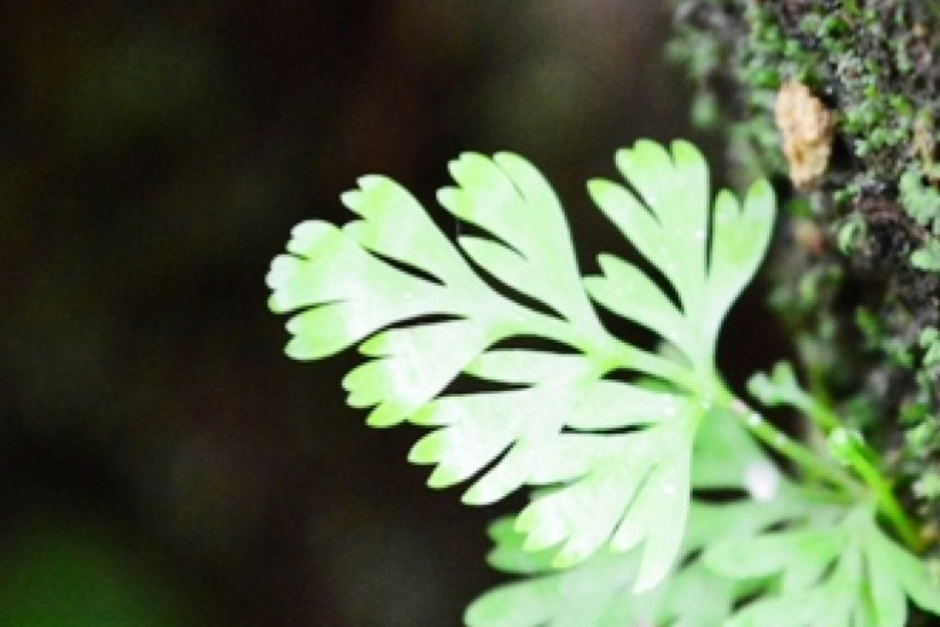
Has pixel [548, 256] got more than 0.051 meters of space between it and the camera? Answer yes or no. Yes
Estimate the real-world distance between the green plant stem near [829, 464] and the small brown debris on bark near [804, 134]. (in m) No need to be exact. Leave out the unit. 0.02
I'd like the distance from the camera to the small brown debris on bark. (in m) No need to be exact. Leave out the unit. 0.11
Tell me the distance between the camera and the green plant stem near [829, 464]. (in m) No need to be exact. Leave out the unit. 0.12
Please report the distance between the lens and pixel [856, 40]. (in m) No need to be exact. Leave out the unit. 0.10
Not the pixel distance, the real one: how far is pixel [723, 461] from pixel [548, 256], in m? No need to be exact. Leave out the unit. 0.02
What's the distance to pixel [809, 496] from the camera position, in m? No need to be exact. Leave out the unit. 0.12
